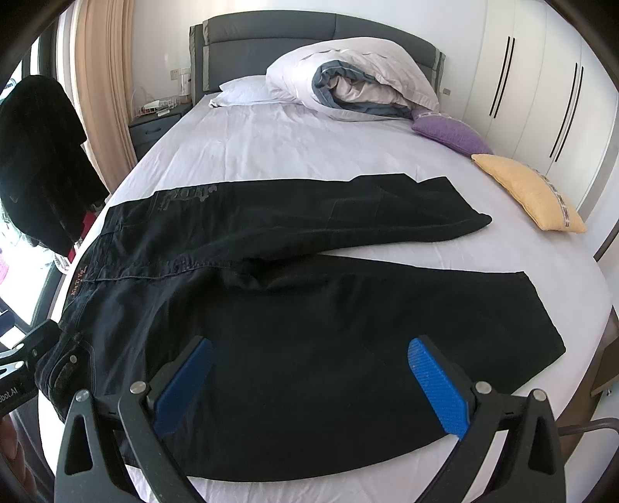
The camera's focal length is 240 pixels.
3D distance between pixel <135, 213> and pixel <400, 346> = 15.7in
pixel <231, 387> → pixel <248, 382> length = 0.6in
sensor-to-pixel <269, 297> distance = 8.6in
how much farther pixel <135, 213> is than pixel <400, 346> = 3.8in
